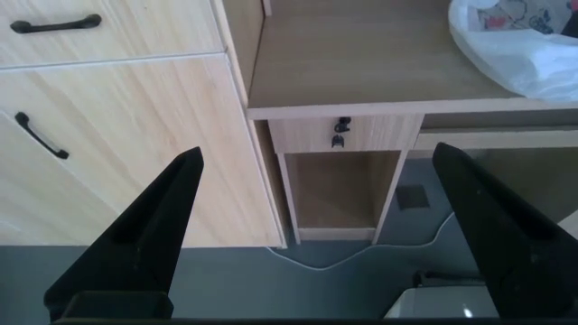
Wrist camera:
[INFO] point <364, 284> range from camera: 0.99 meters
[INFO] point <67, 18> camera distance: 0.39 meters
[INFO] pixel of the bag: <519, 54>
